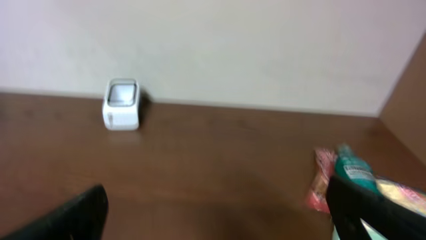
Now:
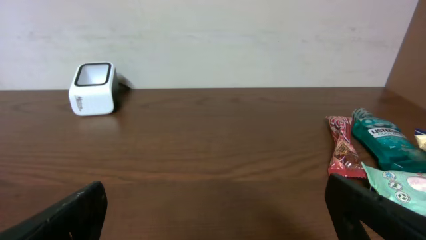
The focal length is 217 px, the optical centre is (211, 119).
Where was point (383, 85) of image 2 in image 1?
[377, 115]
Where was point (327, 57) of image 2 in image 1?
[328, 88]
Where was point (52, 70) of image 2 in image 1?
[85, 80]
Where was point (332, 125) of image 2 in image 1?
[317, 158]
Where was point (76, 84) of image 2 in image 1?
[108, 102]
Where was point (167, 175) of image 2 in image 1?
[181, 194]
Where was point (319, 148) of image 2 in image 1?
[304, 180]
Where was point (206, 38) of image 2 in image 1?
[221, 65]
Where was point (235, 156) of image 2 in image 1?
[235, 181]
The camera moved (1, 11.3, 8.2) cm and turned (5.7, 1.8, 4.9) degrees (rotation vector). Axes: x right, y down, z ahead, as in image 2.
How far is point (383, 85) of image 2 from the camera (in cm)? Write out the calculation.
Same point in image 1: (377, 115)
Lens distortion: small
With the camera's turn undone = (377, 115) rotated by (-5.7, -1.8, -4.9) degrees = (366, 123)
Disparity in y = 123 − 85 = 38 px
Pixels from centre = 123 − 119 = 4 px
Depth = (focal length × move down − pixels from centre × move ahead) ÷ disparity = (217 × 11.3 − 4 × 8.2) ÷ 38 = (2452.1 − 32.8) ÷ 38 = 2419.3 ÷ 38 = 63.7 cm
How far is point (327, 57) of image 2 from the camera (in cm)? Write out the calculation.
Same point in image 1: (328, 88)
Lens distortion: small
With the camera's turn undone = (328, 88) rotated by (-5.7, -1.8, -4.9) degrees = (316, 101)
Disparity in y = 101 − 57 = 44 px
Pixels from centre = 101 − 119 = -18 px
Depth = (focal length × move down − pixels from centre × move ahead) ÷ disparity = (217 × 11.3 − (-18) × 8.2) ÷ 44 = (2452.1 − (-147.6)) ÷ 44 = 2599.7 ÷ 44 = 59.1 cm
